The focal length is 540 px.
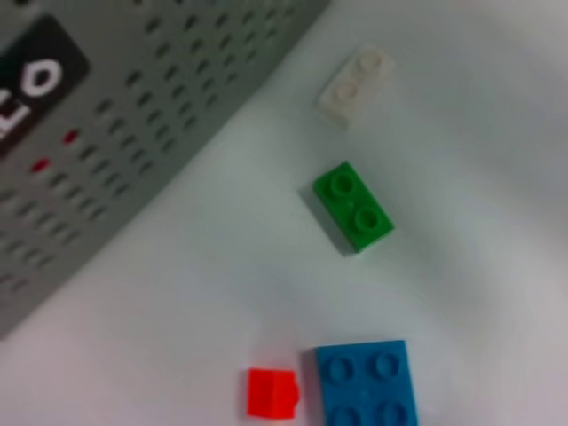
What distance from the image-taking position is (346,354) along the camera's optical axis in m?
0.186

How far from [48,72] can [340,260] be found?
127 millimetres

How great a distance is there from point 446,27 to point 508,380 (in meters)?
0.140

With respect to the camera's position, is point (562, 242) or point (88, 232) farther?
point (562, 242)

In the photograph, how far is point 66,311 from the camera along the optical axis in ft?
0.647

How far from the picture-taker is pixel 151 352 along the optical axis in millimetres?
194

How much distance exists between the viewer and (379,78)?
21.0 centimetres

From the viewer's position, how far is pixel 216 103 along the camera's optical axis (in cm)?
17.8

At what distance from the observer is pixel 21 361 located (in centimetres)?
19.3

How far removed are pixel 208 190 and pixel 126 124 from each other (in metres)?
0.069

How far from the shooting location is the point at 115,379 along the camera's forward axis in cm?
19.2

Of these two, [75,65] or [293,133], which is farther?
[293,133]

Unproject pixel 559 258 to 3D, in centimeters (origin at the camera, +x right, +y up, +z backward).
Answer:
(10.5, -1.6, -20.3)

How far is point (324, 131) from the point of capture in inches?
8.43

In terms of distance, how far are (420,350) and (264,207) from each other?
0.254 feet

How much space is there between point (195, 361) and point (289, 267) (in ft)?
0.157

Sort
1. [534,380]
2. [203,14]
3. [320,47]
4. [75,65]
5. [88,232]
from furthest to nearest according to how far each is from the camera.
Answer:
1. [320,47]
2. [534,380]
3. [88,232]
4. [203,14]
5. [75,65]

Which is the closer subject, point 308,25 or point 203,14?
point 203,14

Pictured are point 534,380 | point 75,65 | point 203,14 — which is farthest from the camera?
point 534,380

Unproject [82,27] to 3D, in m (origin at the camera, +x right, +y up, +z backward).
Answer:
(-0.037, 0.036, -0.104)

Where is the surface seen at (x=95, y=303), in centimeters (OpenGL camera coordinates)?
(-6.6, -3.2, -19.8)

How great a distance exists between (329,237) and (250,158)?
0.143ft

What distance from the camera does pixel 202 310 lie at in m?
0.198
